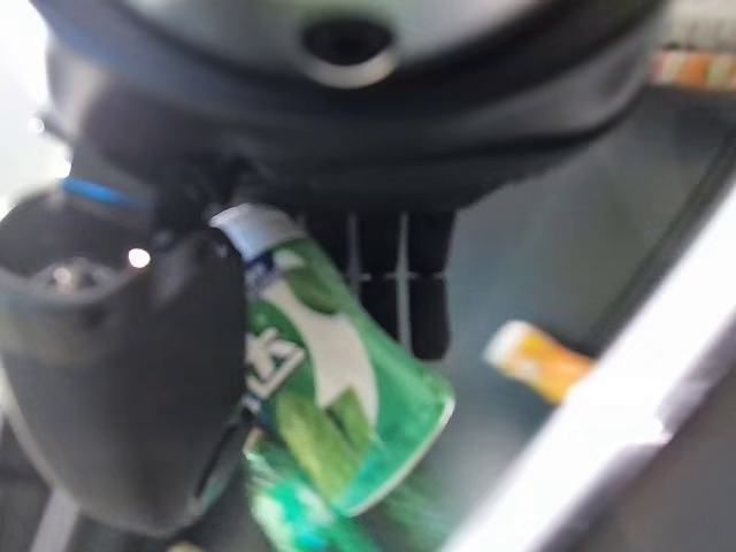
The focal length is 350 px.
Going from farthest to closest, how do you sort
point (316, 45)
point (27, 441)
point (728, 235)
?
point (728, 235)
point (27, 441)
point (316, 45)

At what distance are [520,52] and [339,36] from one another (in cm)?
2.4

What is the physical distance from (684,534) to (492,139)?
197 millimetres

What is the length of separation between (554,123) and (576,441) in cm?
13.9

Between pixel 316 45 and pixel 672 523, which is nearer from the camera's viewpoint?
pixel 316 45

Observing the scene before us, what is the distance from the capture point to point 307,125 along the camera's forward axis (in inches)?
2.06

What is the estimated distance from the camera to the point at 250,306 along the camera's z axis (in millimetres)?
79

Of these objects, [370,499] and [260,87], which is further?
[370,499]

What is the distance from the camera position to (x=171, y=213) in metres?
0.064

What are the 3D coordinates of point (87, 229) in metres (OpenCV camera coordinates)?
(-0.049, -0.010, 0.061)

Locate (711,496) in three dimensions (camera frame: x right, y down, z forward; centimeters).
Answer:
(14.5, 8.8, 14.3)

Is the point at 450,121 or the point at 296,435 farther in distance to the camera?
the point at 296,435

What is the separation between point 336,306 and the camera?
86mm

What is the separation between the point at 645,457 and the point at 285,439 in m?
0.151

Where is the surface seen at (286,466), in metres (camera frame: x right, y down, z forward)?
(-0.019, 0.043, 0.085)

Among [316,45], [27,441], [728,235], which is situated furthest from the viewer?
[728,235]

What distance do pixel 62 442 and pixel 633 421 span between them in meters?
0.181

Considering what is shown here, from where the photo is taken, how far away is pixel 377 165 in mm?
63

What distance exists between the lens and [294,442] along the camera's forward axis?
0.271 ft

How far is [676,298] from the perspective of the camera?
136 mm

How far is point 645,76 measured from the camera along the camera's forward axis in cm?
6.1

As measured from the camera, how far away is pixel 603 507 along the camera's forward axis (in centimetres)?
14.7

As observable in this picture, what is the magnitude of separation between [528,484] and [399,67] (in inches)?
6.75
